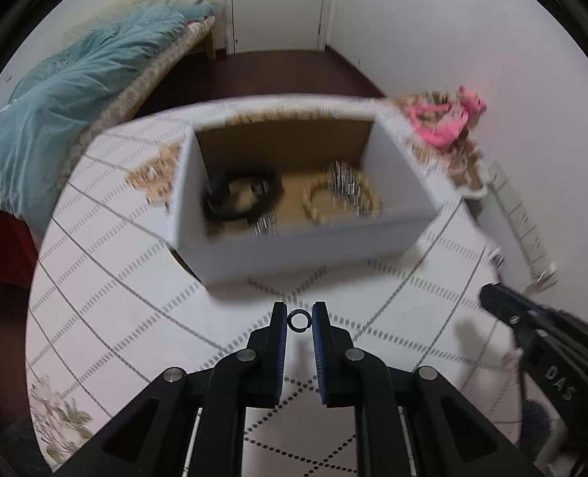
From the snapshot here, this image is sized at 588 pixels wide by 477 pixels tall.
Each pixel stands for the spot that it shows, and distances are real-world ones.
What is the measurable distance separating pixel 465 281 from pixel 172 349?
0.27 metres

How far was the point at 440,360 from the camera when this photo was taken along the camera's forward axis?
154mm

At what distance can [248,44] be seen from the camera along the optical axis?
163.8 cm

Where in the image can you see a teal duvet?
(62, 97)

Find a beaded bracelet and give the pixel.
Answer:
(340,200)

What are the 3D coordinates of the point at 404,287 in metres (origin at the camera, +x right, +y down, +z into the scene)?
(0.096, 0.042, 0.188)

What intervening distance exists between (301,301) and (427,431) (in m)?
0.14

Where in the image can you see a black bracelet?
[241,196]

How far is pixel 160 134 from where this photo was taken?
28.4 centimetres

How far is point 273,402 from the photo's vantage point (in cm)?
5.9

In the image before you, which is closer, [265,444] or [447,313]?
[265,444]

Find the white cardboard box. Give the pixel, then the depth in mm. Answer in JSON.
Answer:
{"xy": [307, 250], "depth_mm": 155}

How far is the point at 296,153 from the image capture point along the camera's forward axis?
22.4cm

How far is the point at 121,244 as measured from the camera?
194 millimetres

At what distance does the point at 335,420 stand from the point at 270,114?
36.1 cm

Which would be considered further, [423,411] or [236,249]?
[236,249]

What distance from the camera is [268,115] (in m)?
0.31

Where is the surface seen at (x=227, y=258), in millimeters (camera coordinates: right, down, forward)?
(-41, 12, 143)

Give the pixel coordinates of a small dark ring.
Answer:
(297,320)

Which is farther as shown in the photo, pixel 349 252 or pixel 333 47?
pixel 333 47

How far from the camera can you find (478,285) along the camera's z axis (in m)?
0.19

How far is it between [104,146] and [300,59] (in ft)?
6.23
